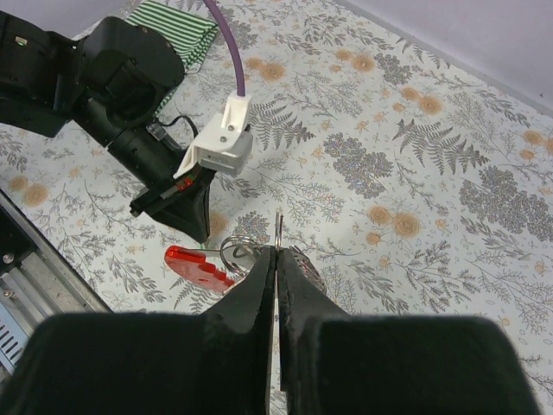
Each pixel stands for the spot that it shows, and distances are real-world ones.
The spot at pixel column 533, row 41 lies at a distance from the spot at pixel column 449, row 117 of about 172 millimetres.
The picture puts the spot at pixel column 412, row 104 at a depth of 595 millimetres.
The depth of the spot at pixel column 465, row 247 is 490 millimetres.
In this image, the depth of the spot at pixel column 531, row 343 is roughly 437 millimetres.
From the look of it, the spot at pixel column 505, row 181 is 532 millimetres from the camera.
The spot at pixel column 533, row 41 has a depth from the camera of 552 millimetres.
